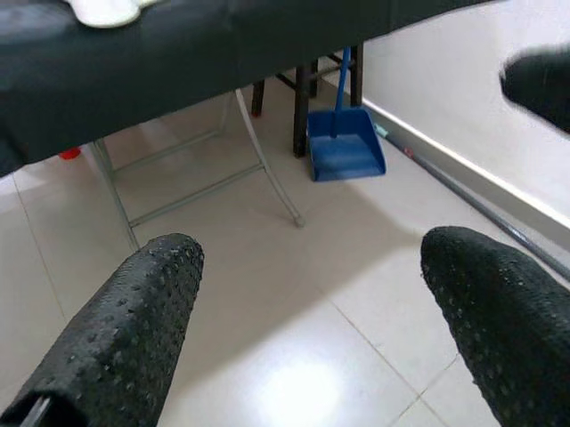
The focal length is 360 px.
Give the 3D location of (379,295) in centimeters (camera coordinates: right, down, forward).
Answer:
(23.8, 21.6, 92.5)

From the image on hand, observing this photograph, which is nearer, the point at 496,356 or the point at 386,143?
the point at 496,356

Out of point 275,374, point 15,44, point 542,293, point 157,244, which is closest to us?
point 542,293

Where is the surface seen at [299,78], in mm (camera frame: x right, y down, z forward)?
(36, -402, 1079)

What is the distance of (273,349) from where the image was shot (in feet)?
2.79

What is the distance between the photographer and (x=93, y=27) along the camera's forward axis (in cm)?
31.4

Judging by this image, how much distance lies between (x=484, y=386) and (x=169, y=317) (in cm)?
6.8

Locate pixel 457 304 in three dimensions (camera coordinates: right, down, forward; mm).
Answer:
(40, 22, 84)

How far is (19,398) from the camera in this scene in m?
0.05

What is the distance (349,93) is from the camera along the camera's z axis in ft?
4.35

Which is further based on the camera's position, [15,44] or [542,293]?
[15,44]

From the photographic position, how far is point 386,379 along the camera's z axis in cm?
80.5

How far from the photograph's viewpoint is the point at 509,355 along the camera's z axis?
0.07m

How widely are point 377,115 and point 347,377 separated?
0.94 meters

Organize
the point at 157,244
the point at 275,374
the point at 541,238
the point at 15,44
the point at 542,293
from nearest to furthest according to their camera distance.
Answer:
1. the point at 542,293
2. the point at 157,244
3. the point at 15,44
4. the point at 275,374
5. the point at 541,238

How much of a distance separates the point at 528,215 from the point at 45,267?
1.40m

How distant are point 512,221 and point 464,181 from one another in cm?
19.1

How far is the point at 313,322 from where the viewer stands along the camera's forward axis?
887 millimetres

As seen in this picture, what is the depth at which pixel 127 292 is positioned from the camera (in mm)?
68

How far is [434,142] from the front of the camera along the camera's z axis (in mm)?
1214

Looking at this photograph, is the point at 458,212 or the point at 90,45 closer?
the point at 90,45
